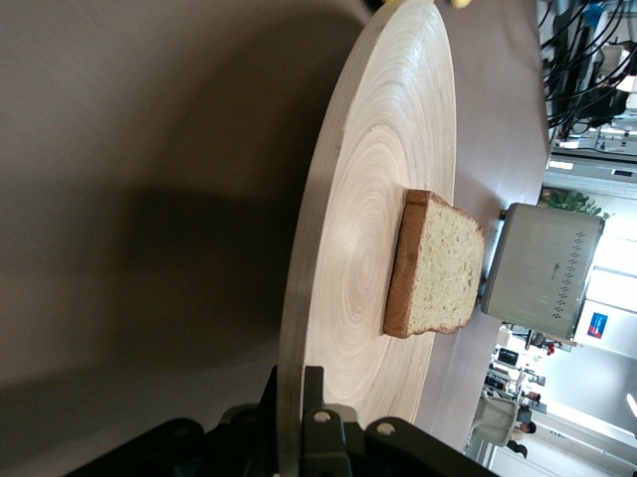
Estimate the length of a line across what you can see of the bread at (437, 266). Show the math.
True size ≈ 10.3 cm
Edges: (425, 332), (449, 204)
Size in the image = √((449 − 425)² + (332 − 204)²) = 130 px
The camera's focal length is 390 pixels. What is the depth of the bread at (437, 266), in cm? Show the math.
Depth = focal length × true size / size in the image = 390 × 10.3 / 130 = 30.9 cm
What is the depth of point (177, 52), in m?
0.132
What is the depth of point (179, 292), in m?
0.158
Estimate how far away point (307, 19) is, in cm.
18.2
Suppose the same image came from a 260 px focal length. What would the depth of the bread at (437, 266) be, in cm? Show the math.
Depth = focal length × true size / size in the image = 260 × 10.3 / 130 = 20.6 cm
